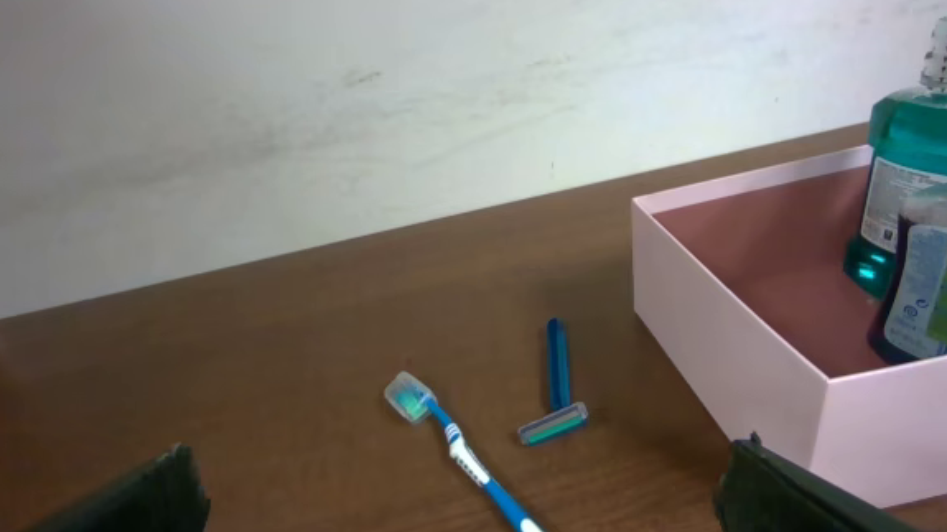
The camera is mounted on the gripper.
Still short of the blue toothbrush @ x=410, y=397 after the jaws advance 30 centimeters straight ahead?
No

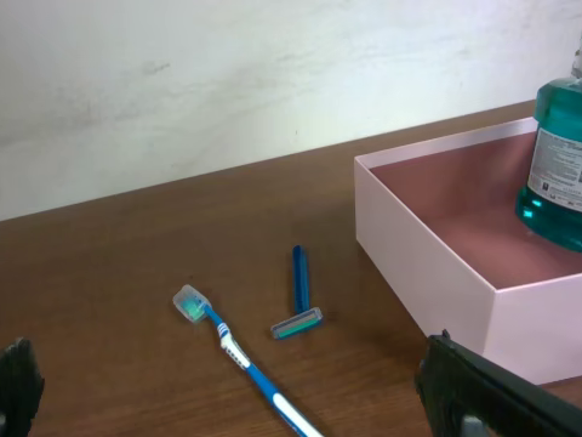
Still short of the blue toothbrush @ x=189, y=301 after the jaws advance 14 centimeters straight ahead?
Yes

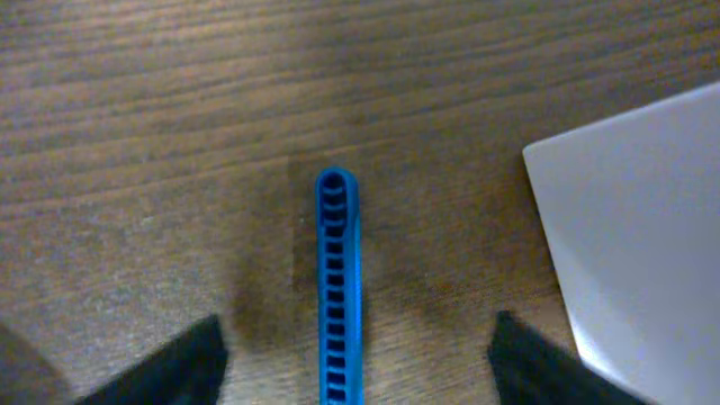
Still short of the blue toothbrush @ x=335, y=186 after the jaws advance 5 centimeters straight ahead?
No

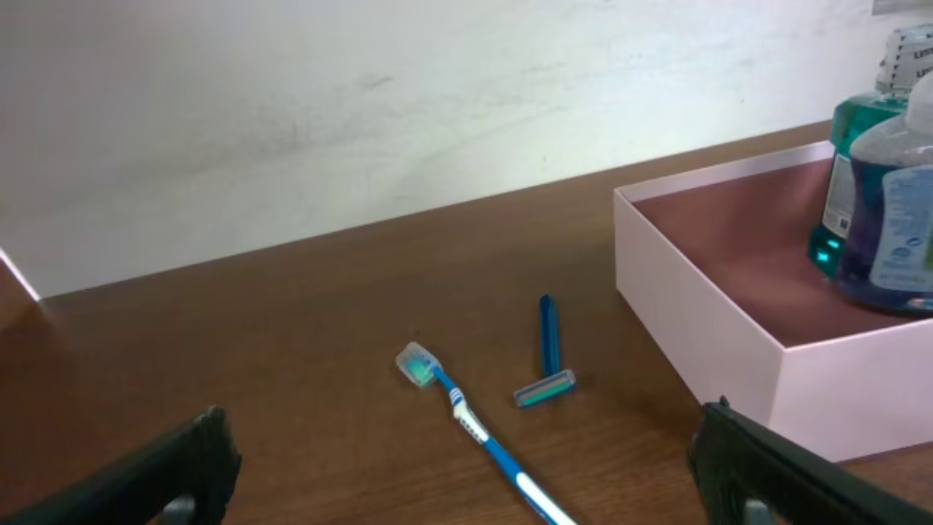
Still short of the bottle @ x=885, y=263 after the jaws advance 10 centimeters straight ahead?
Yes

